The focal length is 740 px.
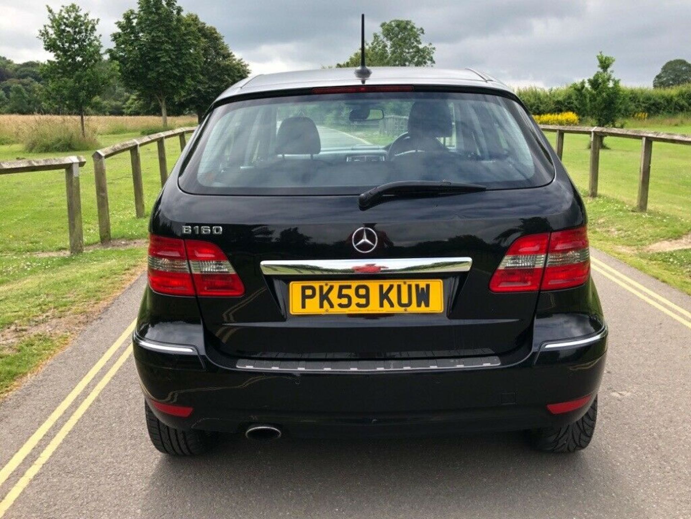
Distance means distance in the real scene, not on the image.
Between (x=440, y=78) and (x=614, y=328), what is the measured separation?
299 cm

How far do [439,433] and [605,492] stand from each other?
2.69ft

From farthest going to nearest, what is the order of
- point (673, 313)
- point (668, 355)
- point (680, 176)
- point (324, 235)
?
point (680, 176) > point (673, 313) > point (668, 355) > point (324, 235)

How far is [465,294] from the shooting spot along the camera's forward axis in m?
2.80

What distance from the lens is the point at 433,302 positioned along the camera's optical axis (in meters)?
2.79

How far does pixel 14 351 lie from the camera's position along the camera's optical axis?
5281mm

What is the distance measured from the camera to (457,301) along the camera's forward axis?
2.80 meters

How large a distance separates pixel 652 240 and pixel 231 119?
781 cm

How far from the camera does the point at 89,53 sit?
37.3 m

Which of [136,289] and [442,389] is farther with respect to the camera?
[136,289]

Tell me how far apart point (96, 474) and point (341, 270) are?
1.59 metres

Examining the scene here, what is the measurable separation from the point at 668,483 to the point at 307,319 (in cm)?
176

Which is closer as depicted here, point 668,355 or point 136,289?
point 668,355

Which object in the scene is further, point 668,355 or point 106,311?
point 106,311

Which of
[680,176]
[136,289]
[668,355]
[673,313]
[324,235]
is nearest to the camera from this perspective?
[324,235]

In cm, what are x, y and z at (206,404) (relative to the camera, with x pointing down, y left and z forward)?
(57, 55, 290)

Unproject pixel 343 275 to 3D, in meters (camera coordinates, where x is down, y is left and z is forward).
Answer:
(0.06, 0.01, 2.76)

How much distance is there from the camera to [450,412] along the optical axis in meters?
2.82

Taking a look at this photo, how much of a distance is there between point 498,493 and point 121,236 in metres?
8.64

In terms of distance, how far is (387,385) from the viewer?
2.78 m

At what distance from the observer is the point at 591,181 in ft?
45.1

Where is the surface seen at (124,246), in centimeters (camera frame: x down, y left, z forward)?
(-18, 301, 1001)

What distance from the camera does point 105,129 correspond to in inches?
1687
